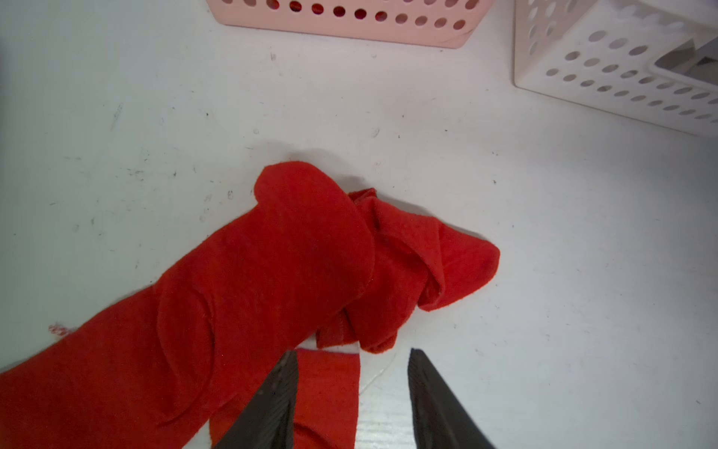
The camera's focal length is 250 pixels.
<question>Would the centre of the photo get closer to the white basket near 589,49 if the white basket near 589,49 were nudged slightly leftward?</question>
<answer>yes</answer>
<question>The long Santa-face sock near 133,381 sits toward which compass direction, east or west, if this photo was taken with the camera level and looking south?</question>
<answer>east</answer>
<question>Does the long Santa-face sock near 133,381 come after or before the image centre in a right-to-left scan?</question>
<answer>after</answer>
